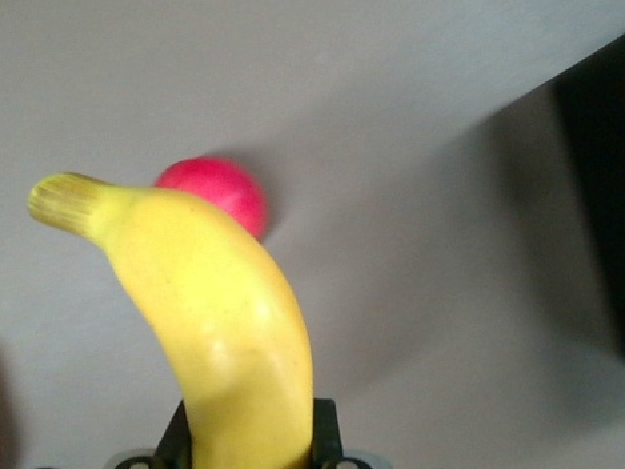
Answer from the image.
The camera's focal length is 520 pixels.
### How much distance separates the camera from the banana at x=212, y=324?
12.9 cm

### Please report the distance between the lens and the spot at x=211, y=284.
13.2 cm

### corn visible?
No

